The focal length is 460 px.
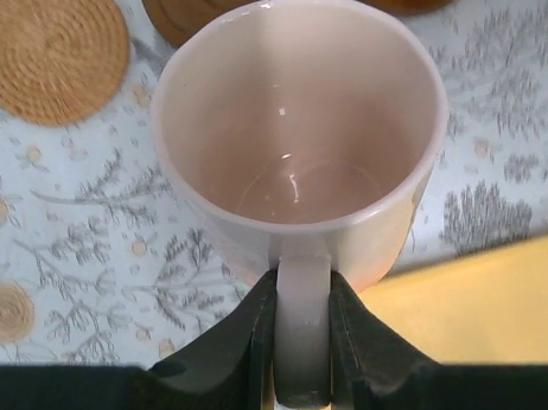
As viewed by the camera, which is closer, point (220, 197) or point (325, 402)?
point (325, 402)

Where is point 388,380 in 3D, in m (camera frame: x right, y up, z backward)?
(0.017, -0.026, -0.066)

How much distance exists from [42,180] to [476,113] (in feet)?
0.904

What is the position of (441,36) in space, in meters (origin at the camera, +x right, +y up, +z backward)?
(0.105, 0.106, -0.283)

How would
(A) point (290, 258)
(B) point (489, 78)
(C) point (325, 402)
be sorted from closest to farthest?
1. (C) point (325, 402)
2. (A) point (290, 258)
3. (B) point (489, 78)

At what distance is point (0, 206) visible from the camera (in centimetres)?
30.5

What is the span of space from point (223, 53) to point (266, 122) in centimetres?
4.1

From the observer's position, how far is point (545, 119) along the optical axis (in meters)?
0.276

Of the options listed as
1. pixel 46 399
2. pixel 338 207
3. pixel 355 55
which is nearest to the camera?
pixel 46 399

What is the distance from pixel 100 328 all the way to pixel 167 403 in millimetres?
281

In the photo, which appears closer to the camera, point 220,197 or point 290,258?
point 290,258

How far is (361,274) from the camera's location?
0.506 ft

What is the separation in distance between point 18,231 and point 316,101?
8.72 inches

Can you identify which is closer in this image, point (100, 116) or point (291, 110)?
point (291, 110)

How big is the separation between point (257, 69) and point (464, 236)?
18.0 centimetres

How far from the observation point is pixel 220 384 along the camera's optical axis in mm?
61

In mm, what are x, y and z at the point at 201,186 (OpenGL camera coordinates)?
(-24, 6, -159)

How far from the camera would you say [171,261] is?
294 mm

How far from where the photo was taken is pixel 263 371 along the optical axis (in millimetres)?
81

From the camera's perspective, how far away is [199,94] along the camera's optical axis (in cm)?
15.3

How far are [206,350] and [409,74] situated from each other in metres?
0.107

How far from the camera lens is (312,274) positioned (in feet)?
0.414

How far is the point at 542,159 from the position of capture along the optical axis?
275 millimetres
